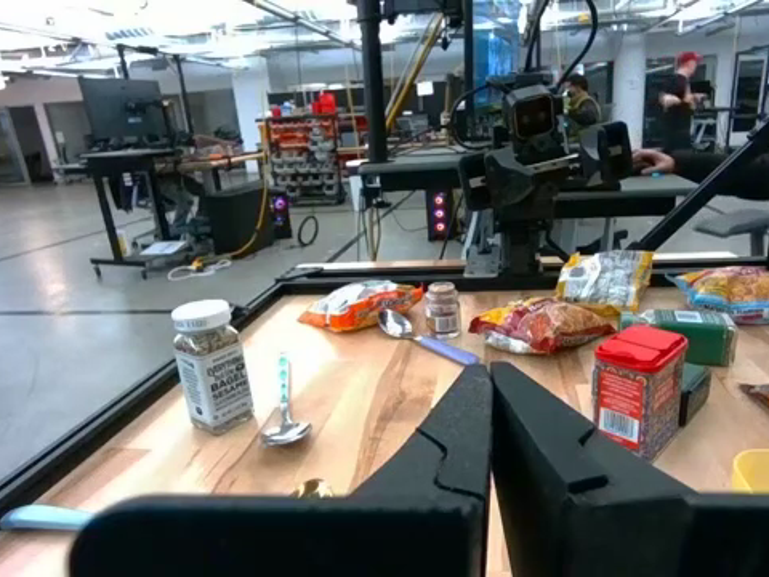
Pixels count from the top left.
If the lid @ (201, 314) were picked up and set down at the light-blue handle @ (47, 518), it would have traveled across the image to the left.
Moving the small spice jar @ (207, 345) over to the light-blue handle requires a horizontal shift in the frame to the left.
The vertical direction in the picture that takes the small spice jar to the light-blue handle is down.
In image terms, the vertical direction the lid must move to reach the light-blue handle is down.
